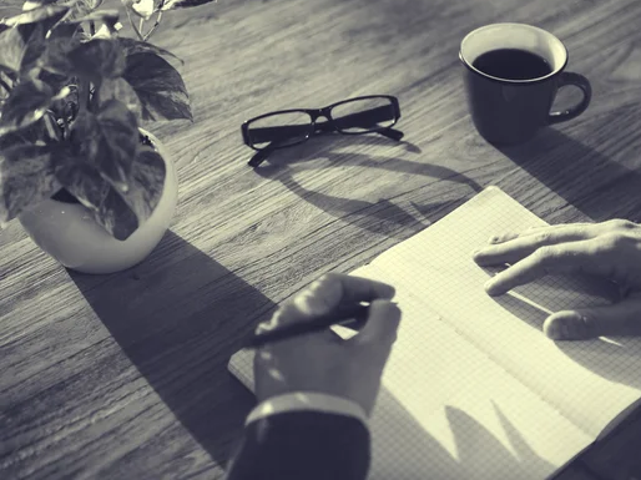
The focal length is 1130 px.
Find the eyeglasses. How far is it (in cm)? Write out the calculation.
Pixel: (332, 122)
Opposite edges: (243, 137), (399, 110)
Size in the image = sqrt((399 - 243)^2 + (137 - 110)^2) = 158 px
Actual size: about 13.3 cm
Distance from the camera = focal length * actual size / size in the image = 1130 * 13.3 / 158 = 95.1 cm
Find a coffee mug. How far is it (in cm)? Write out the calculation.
Pixel: (516, 81)
Opposite edges: (483, 26), (544, 125)
Size in the image = sqrt((544 - 483)^2 + (125 - 26)^2) = 116 px
Actual size: about 9.4 cm
Distance from the camera = focal length * actual size / size in the image = 1130 * 9.4 / 116 = 91.6 cm
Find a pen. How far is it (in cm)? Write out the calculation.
Pixel: (311, 324)
Opposite edges: (245, 344), (368, 308)
Size in the image = sqrt((368 - 245)^2 + (344 - 308)^2) = 128 px
Actual size: about 8.4 cm
Distance from the camera = focal length * actual size / size in the image = 1130 * 8.4 / 128 = 74.2 cm
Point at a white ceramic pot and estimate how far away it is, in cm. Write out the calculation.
Pixel: (91, 237)
Opposite edges: (39, 246), (175, 208)
Size in the image = sqrt((175 - 39)^2 + (246 - 208)^2) = 141 px
Actual size: about 9.7 cm
Distance from the camera = focal length * actual size / size in the image = 1130 * 9.7 / 141 = 77.7 cm
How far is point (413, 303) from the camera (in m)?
0.79
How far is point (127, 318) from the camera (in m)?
0.80
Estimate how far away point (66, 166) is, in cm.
71.3
